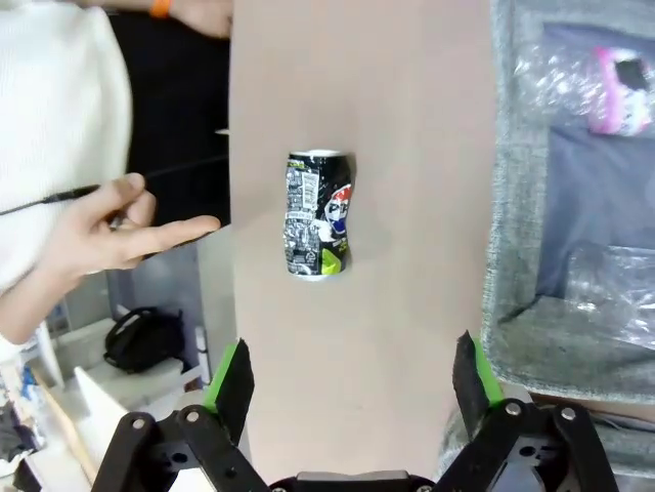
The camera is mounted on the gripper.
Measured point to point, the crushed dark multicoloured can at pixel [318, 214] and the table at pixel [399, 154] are 0.085 m apart.
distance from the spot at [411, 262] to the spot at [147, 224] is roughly 0.235 m
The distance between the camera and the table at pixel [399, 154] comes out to 0.300 m.
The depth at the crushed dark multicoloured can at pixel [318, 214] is 0.311 m.
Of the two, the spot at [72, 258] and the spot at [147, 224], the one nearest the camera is the spot at [72, 258].
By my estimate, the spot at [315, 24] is 0.306 m from the camera.
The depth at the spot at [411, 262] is 0.316 m.
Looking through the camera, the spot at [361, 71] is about 0.298 m away.
